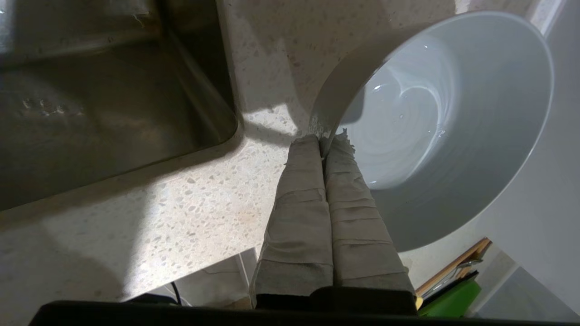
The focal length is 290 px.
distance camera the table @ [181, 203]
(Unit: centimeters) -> 18.9 centimeters.
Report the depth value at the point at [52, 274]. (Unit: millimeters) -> 174 millimeters.
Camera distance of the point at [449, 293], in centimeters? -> 60.9 centimeters.
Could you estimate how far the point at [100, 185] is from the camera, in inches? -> 6.5 inches.
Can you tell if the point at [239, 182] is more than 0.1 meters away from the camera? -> Yes.
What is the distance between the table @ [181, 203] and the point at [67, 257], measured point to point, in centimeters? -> 7.1 centimeters.
